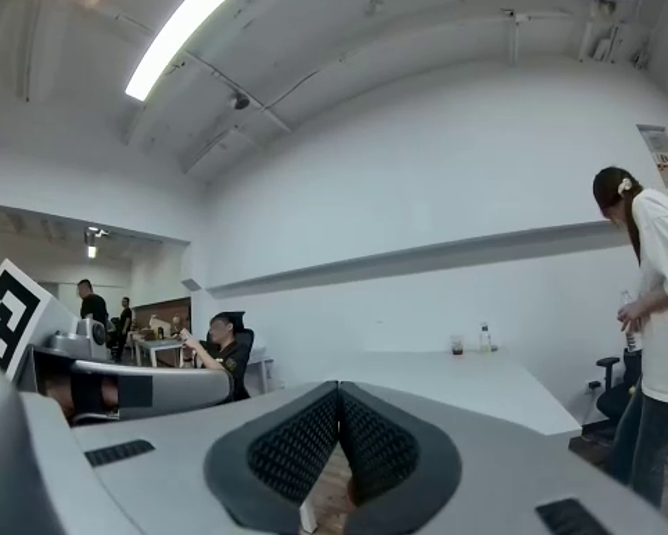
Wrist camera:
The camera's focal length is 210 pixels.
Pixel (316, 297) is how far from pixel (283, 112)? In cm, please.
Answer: 187.5 centimeters
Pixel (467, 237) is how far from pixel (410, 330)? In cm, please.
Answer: 72.2 centimeters
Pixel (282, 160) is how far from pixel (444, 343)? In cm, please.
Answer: 219.9 centimeters
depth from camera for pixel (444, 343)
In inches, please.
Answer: 49.1 inches
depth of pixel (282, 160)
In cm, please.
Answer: 203.2 centimeters
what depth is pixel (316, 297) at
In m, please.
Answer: 1.783 meters
